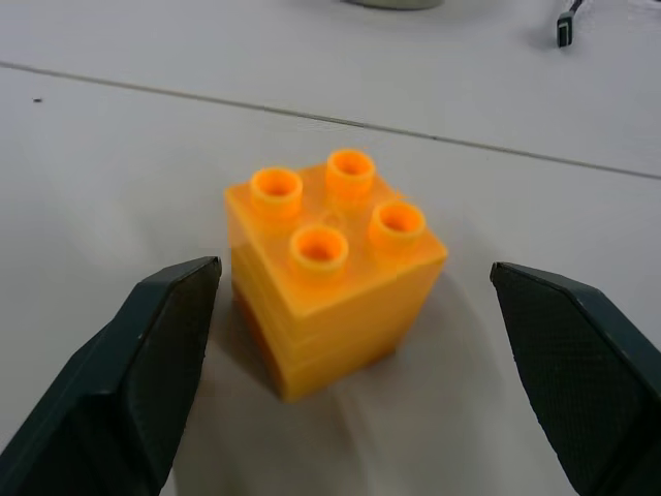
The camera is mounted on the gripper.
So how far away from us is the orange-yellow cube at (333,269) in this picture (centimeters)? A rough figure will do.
The camera is separated from the orange-yellow cube at (333,269) by 8 centimeters.
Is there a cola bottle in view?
nope
